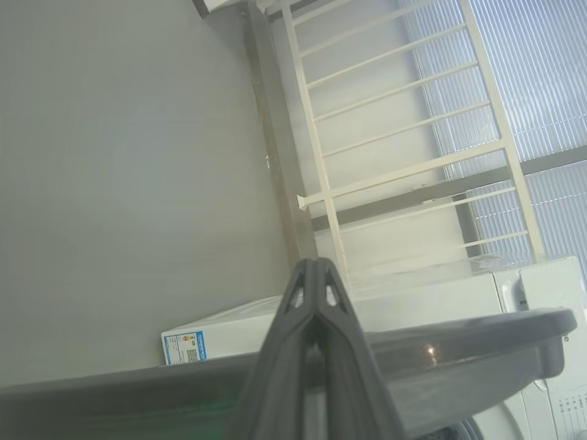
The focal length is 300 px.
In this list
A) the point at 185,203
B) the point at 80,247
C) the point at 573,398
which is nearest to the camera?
the point at 573,398

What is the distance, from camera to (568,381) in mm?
367

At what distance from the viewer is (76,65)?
0.643 meters

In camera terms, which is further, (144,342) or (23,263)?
(144,342)

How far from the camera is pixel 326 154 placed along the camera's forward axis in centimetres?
122.3

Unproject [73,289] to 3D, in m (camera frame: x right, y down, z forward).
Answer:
(-0.374, 0.119, 0.541)

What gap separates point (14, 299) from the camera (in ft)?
1.518

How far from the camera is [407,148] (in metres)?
1.093

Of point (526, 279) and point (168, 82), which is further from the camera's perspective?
point (168, 82)

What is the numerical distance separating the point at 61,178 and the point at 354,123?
956mm

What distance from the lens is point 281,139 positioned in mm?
1253

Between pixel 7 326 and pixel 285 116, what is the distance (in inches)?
44.51

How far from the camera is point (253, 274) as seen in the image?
3.246 ft

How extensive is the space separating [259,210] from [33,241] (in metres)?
0.682

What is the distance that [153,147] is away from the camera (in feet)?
2.539

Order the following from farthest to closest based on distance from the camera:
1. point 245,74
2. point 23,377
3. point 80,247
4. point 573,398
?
point 245,74, point 80,247, point 23,377, point 573,398

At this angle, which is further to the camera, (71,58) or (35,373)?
(71,58)

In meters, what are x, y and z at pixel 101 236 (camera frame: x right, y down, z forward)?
(-0.370, 0.031, 0.610)

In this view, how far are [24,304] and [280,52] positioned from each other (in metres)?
1.305

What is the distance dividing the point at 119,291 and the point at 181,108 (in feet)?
1.783

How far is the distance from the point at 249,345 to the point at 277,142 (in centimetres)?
84.8

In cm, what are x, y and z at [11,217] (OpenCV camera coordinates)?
(-43.4, -0.4, 48.5)

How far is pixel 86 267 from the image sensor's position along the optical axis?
22.43 inches
